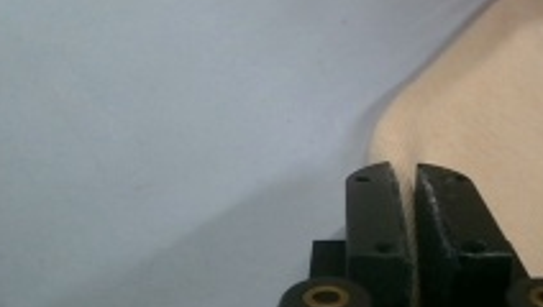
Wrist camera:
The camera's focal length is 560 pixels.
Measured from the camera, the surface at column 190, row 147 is 115 millimetres away.
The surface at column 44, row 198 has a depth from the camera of 108 millimetres.
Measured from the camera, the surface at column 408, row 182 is 101 millimetres away.
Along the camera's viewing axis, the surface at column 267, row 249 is 107 millimetres out.
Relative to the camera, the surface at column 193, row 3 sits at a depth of 131 millimetres.
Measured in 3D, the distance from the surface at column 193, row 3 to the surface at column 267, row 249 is 59 millimetres.
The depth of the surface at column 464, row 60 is 119 millimetres.
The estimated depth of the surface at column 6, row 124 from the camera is 114 millimetres.
